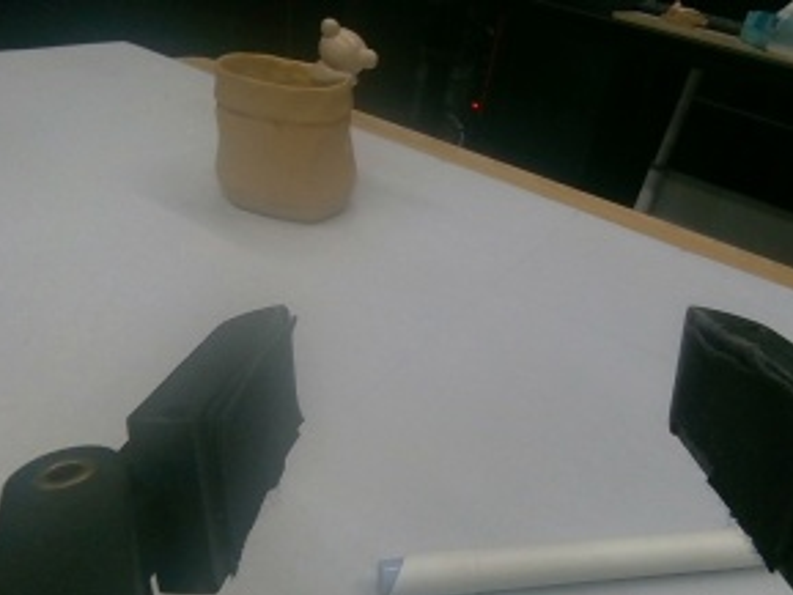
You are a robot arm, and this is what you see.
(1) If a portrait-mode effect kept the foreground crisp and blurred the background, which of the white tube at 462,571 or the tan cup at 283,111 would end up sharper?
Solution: the white tube
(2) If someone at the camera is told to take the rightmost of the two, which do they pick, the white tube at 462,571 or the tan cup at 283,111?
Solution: the white tube
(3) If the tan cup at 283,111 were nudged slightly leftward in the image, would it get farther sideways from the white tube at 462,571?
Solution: yes
